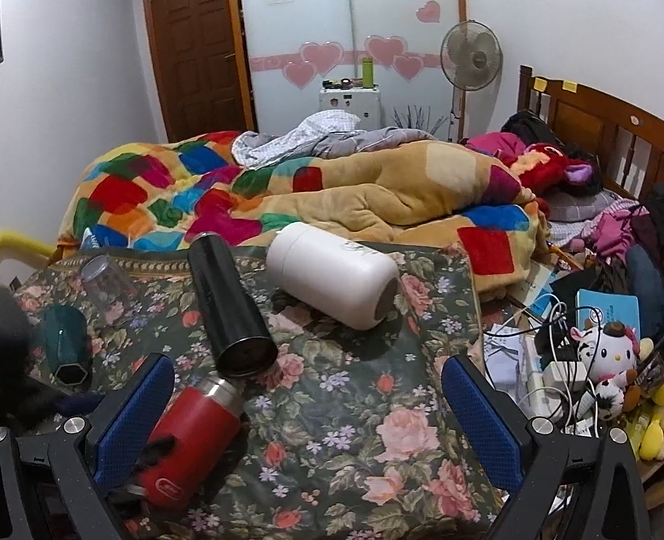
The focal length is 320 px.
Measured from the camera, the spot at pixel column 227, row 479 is 0.223 m away.
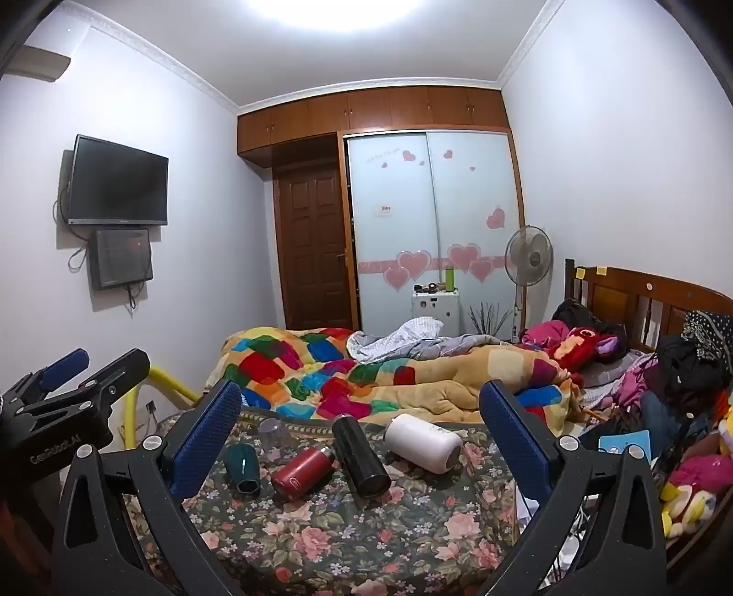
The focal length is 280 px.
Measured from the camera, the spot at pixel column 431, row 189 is 2.193 m away.
